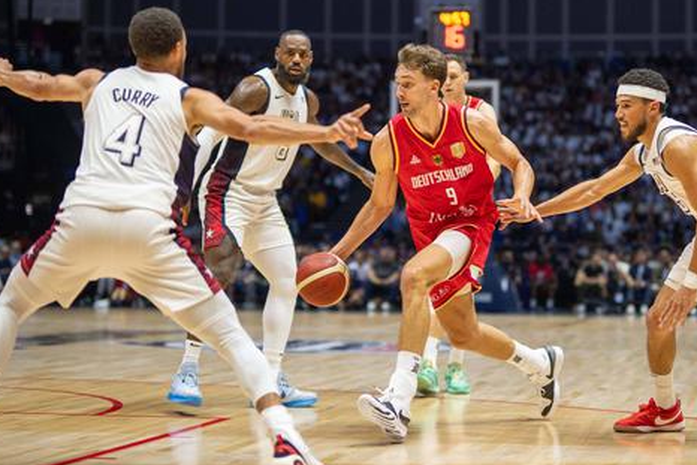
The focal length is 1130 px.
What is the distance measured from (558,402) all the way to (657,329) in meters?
1.43

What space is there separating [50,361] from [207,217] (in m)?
3.28

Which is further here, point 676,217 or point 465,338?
point 676,217

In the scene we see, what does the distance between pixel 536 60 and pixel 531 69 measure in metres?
0.91

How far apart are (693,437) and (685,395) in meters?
2.01

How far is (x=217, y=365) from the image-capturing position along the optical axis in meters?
9.59

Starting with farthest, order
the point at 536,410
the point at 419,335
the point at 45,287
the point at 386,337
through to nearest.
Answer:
the point at 386,337, the point at 536,410, the point at 419,335, the point at 45,287

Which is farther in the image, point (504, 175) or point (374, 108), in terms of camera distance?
point (374, 108)

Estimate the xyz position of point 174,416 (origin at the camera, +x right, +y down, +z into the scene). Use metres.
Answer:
(-0.97, 1.03, 6.37)

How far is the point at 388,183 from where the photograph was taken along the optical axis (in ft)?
20.5

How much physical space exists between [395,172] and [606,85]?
25.3 metres

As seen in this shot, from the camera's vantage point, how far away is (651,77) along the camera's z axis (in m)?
5.87

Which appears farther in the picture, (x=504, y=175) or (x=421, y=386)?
(x=504, y=175)

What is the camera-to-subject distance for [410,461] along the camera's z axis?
4.98m

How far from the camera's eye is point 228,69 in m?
32.0

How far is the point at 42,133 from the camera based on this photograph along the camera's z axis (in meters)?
27.6

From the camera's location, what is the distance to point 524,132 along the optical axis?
28557 millimetres

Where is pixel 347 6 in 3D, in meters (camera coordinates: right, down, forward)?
(-0.02, -6.99, 35.10)

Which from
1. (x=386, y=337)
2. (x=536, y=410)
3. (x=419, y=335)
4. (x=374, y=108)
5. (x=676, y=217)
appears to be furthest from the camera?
(x=374, y=108)

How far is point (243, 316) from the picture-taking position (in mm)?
17683

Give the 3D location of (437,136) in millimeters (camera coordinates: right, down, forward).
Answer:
(480, -516, 6100)

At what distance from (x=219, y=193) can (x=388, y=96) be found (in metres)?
24.1

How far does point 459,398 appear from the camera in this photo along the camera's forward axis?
747cm
